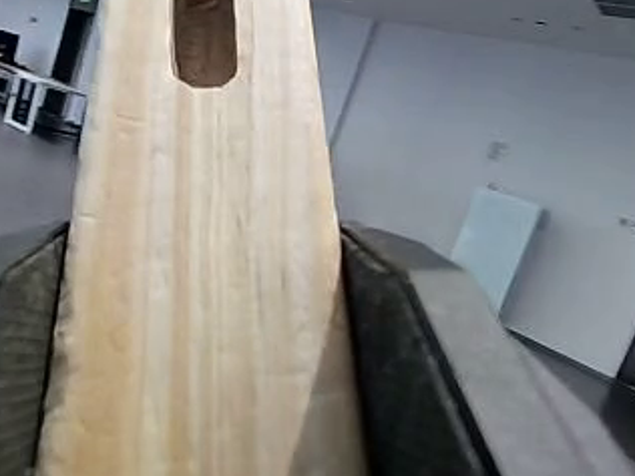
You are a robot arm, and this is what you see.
I'd like the distance from the camera to the surface at (185, 199). [cm]
8.5 centimeters
I want to know how far the surface at (175, 75) is from the camera. [cm]
9.3 centimeters
Based on this photo, what's the distance between the surface at (316, 284) and the surface at (175, 187) (cm)?
2.4 centimeters
Is the surface at (49, 368) in excess of 5.4 centimeters from the lens?
yes
What depth does the camera see the surface at (360, 350) at (cm)?
8.1 centimeters
